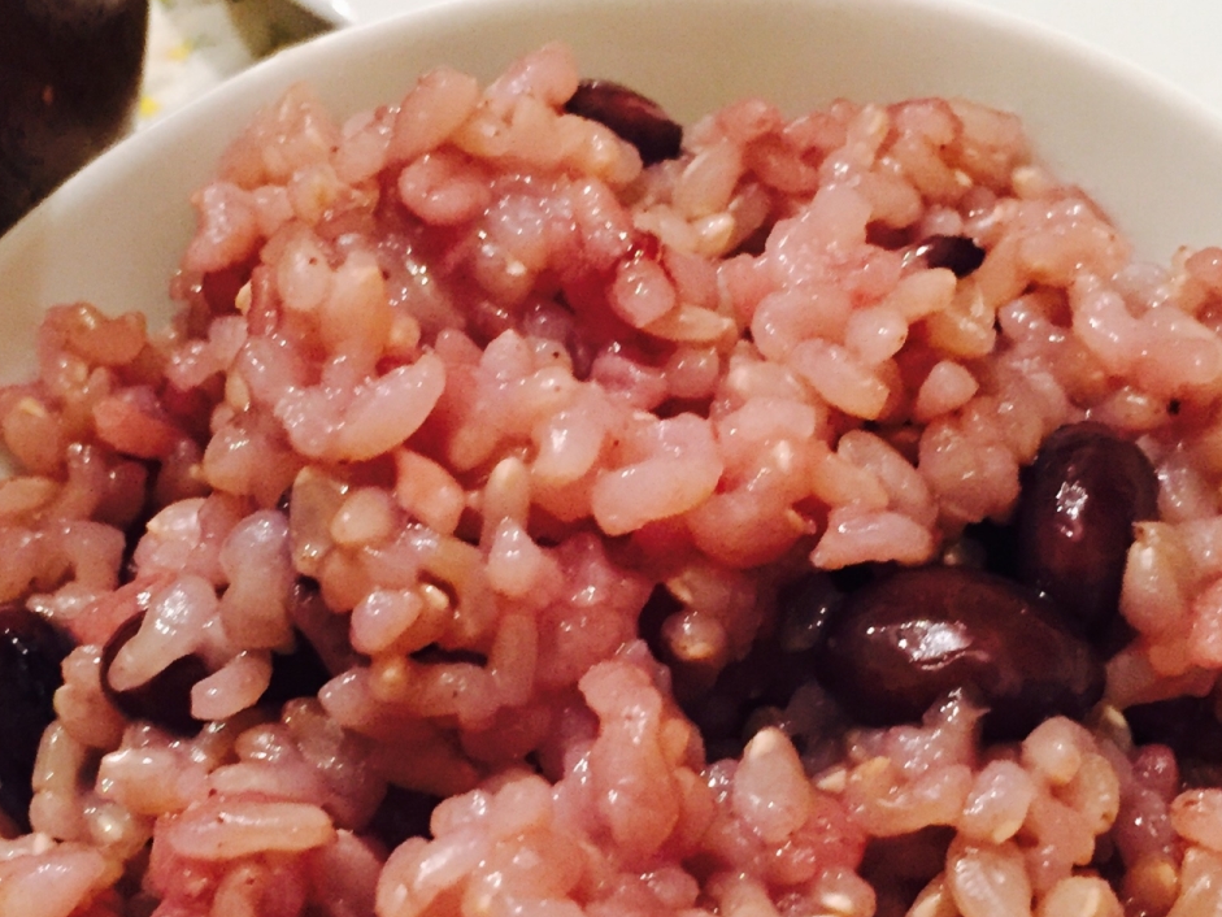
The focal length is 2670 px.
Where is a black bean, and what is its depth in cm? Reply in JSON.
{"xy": [957, 652], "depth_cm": 16.2}
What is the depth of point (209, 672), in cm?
17.1
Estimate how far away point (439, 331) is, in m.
0.175
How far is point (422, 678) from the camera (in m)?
0.162
